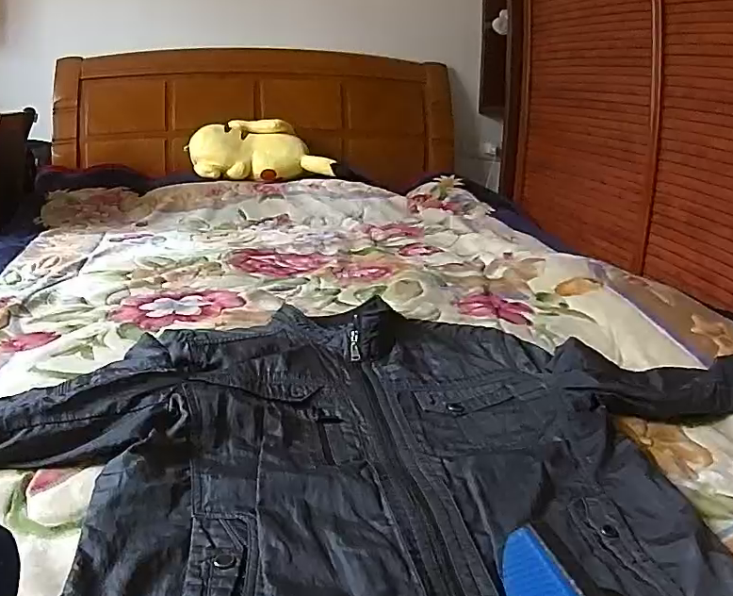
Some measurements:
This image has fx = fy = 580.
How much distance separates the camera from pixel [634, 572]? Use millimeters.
362 mm.
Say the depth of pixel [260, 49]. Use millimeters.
1889 mm.
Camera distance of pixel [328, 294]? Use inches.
38 in.
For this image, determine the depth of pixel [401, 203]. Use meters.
1.71 m.
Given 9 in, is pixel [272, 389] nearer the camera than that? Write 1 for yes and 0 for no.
0
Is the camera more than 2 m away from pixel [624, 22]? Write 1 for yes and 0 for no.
0
